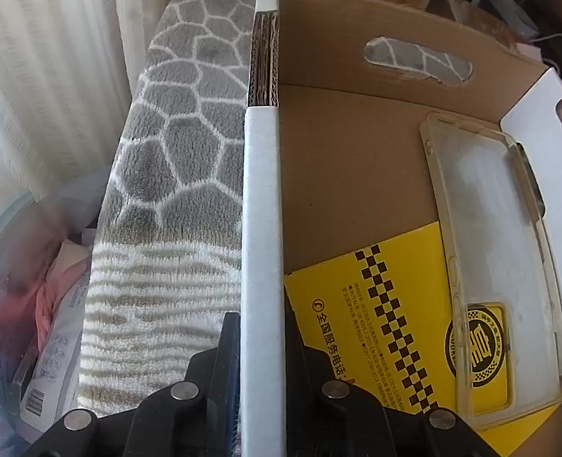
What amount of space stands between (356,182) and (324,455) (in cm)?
12.0

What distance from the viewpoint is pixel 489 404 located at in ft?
0.408

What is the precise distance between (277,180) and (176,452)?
65 millimetres

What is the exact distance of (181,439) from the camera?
0.061 metres

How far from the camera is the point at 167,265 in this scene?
13.2 cm

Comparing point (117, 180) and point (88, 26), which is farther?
point (88, 26)

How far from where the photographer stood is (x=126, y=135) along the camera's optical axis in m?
0.154

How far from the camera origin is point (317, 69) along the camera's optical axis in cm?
16.7

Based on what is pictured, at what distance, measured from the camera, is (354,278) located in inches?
5.35

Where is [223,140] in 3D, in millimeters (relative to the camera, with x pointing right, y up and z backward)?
(-27, 42, -158)

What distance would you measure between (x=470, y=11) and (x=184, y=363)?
81.0 cm

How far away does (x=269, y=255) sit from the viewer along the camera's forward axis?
75 millimetres

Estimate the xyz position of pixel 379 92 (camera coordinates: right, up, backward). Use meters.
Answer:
(0.057, 0.077, -0.180)

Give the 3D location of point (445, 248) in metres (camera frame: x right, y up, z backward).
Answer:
(0.077, -0.009, -0.149)

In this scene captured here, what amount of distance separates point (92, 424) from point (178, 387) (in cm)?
2.3

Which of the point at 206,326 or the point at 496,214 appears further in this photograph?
the point at 496,214

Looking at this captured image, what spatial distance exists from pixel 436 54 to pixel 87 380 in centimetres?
29.4

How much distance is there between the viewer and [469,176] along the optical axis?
17.0cm

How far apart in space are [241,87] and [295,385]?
0.150 metres

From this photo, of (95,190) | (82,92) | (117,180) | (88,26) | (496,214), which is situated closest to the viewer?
(117,180)

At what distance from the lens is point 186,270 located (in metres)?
0.133

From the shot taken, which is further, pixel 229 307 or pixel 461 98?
pixel 461 98

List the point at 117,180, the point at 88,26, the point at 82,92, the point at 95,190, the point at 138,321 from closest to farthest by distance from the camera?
the point at 138,321, the point at 117,180, the point at 88,26, the point at 82,92, the point at 95,190
